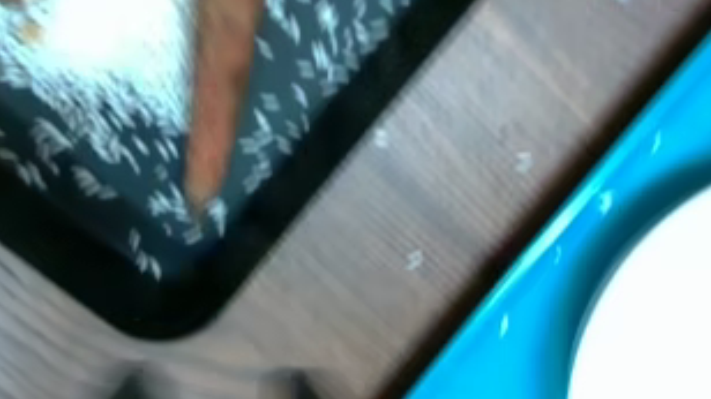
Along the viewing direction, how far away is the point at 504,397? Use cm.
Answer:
Approx. 32.3 cm.
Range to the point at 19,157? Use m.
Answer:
Approx. 0.264 m.
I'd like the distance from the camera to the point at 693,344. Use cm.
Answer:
Approx. 32.7 cm.
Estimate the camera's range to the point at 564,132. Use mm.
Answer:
Approx. 307 mm.
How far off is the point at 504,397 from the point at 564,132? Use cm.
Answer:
Approx. 10.9 cm.
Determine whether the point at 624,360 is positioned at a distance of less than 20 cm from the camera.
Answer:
No.
